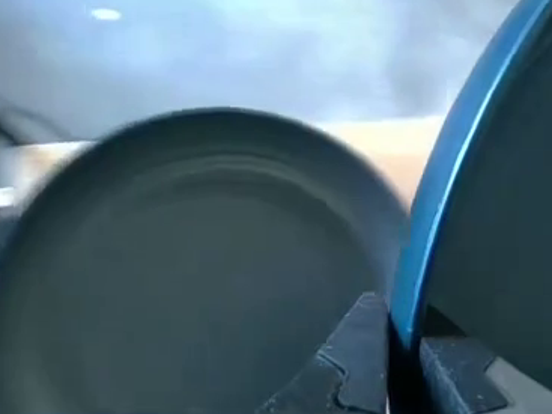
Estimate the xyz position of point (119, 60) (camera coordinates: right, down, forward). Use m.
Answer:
(-0.434, -0.411, 1.489)

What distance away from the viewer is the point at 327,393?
0.062 meters

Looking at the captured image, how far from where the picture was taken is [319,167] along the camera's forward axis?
0.256m

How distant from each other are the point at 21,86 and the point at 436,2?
1.294 metres

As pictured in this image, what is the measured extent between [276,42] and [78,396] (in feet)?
4.715

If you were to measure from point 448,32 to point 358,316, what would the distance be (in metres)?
1.708

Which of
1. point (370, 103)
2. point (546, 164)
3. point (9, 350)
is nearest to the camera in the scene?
point (546, 164)

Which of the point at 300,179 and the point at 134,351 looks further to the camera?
the point at 300,179

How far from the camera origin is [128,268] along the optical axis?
0.248m

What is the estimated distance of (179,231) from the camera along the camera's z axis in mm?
254

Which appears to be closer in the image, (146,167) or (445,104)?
(146,167)

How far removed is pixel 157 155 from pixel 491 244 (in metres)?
0.186

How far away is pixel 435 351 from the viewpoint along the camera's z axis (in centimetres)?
7.2

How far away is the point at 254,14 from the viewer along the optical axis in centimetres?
157.3

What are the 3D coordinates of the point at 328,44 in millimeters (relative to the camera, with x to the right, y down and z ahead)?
(169, -507, 1542)

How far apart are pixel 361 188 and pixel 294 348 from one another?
0.288ft

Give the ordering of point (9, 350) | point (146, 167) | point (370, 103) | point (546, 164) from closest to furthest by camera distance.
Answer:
point (546, 164)
point (9, 350)
point (146, 167)
point (370, 103)

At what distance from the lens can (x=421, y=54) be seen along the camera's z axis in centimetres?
154.3

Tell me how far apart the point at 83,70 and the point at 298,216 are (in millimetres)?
1385

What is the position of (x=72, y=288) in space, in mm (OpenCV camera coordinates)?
(-94, 39, 245)

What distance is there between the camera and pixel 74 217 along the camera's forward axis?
0.254 m

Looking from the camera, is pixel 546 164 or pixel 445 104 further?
pixel 445 104

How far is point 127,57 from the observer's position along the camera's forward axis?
149.3cm
